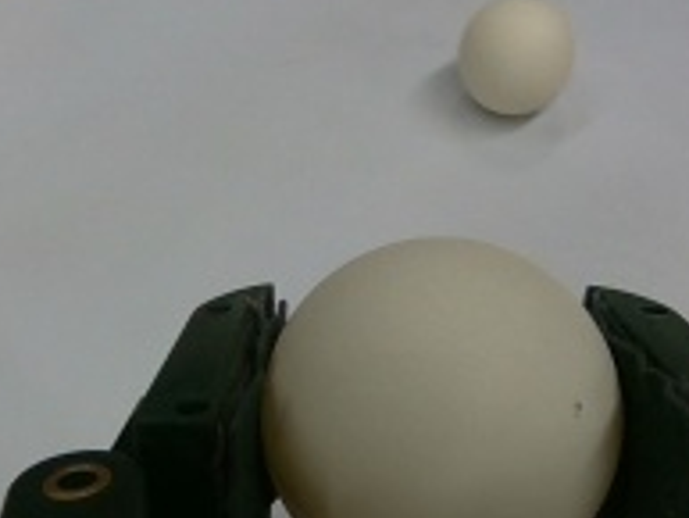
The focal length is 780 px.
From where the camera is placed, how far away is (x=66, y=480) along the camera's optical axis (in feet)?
0.230

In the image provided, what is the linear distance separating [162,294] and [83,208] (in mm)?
49

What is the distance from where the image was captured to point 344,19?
1.067ft

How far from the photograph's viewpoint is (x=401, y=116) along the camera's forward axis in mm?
292

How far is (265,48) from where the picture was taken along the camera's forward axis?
317 mm

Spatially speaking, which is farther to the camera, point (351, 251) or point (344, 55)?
point (344, 55)

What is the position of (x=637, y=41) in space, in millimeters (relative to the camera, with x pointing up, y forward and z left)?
(85, 310, -115)

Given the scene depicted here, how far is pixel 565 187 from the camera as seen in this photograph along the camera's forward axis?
0.269m

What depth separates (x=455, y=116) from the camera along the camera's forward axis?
291 mm

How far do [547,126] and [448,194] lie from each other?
4.9 centimetres

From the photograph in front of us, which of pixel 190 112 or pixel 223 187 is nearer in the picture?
pixel 223 187

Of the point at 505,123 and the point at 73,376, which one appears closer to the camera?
the point at 73,376

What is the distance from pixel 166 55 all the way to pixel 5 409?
0.511 ft

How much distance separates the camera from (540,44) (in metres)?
0.264

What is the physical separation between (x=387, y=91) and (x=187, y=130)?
7.6cm

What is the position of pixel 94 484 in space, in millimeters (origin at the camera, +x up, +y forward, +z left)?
(-20, 69, 23)

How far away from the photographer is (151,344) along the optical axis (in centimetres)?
24.0

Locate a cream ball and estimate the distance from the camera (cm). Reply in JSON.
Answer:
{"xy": [440, 416], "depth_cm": 7.5}
